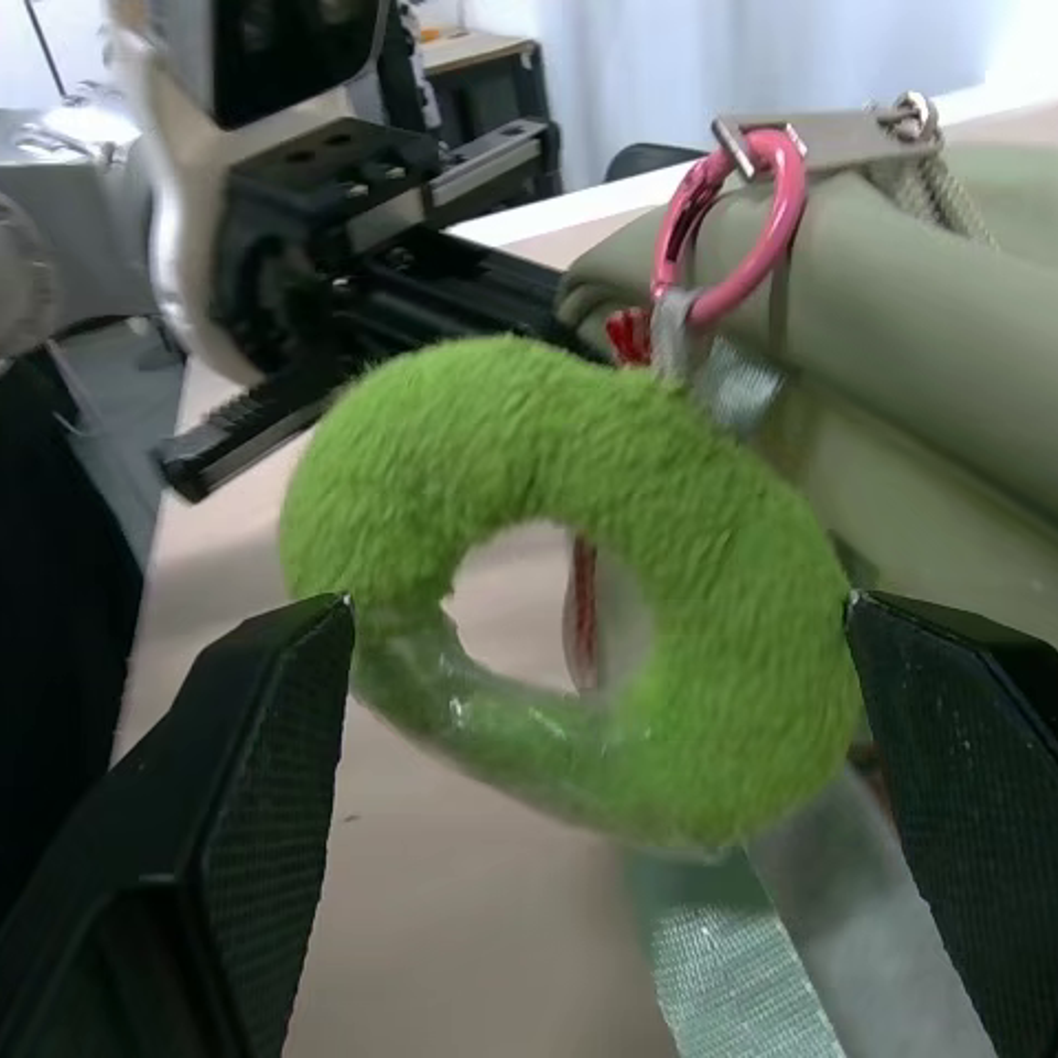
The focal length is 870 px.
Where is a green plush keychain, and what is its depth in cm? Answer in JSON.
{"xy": [461, 441], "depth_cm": 10.4}
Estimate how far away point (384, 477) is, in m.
0.106
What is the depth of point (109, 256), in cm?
22.2
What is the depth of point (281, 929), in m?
0.071
